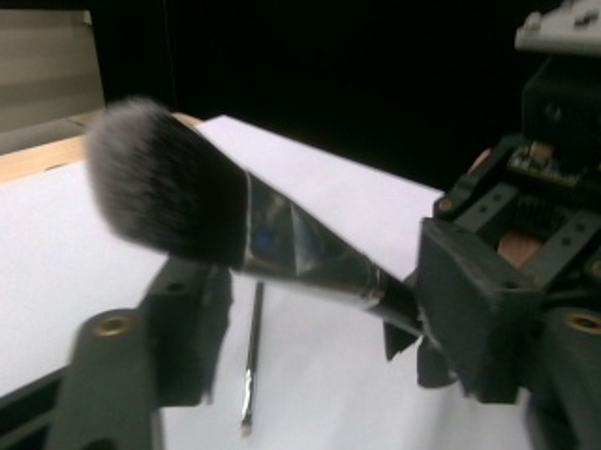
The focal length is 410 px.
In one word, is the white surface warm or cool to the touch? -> Indeterminable
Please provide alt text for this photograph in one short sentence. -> A large dark-bristled brush is seen close up at a robotic gripper, above a white surface on which a thin, dark-handled tool lies.
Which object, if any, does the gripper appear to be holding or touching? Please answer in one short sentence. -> The gripper appears to be holding or touching a large brush with dark bristles.
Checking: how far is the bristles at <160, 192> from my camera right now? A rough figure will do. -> 0.05 m
